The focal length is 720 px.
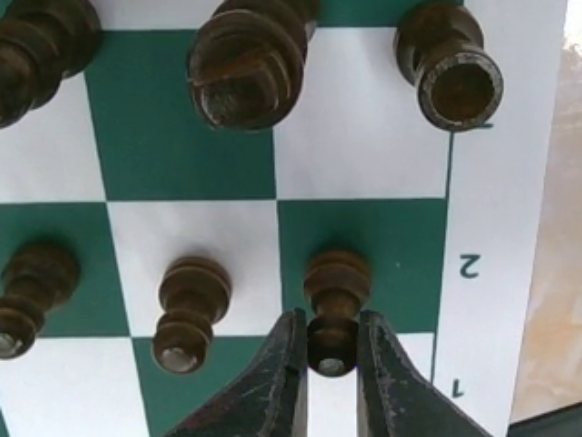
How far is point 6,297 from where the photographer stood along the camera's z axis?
0.496ft

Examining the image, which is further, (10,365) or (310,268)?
(10,365)

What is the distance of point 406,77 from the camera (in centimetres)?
13.5

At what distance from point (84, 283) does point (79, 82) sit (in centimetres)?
4.9

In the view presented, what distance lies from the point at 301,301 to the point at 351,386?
29 mm

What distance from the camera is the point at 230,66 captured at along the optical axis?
9.1 cm

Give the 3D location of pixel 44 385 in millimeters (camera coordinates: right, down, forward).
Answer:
(-62, 42, 186)

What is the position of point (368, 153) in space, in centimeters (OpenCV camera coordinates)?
(1.7, -1.4, 15.0)

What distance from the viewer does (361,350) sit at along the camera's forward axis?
0.386ft

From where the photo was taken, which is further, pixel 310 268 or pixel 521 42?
pixel 310 268

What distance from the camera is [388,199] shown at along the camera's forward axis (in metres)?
0.155

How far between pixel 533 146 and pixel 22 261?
0.114m

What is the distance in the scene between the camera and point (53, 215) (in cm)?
16.2

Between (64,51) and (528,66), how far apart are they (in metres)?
0.087

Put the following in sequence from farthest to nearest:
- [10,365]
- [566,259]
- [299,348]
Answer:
[10,365] → [566,259] → [299,348]

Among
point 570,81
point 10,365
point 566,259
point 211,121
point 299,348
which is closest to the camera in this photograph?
point 211,121

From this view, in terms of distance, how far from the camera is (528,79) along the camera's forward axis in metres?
0.141

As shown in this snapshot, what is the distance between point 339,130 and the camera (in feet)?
0.487

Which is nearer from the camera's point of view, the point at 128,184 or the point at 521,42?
the point at 521,42

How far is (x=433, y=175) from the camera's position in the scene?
15.2cm

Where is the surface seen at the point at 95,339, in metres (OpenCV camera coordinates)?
(-0.047, 0.030, 0.178)

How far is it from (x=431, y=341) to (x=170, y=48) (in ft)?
0.301

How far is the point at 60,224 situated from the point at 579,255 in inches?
4.66
